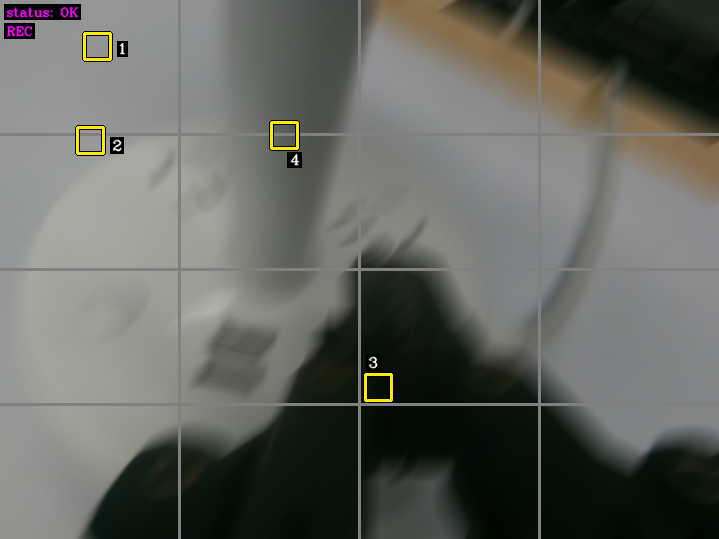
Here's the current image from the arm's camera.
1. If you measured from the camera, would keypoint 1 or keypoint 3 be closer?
Keypoint 3
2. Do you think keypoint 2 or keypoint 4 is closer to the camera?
Keypoint 4
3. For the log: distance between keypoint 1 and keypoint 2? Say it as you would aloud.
Six centimetres
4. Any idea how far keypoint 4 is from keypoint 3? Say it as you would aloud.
Four centimetres
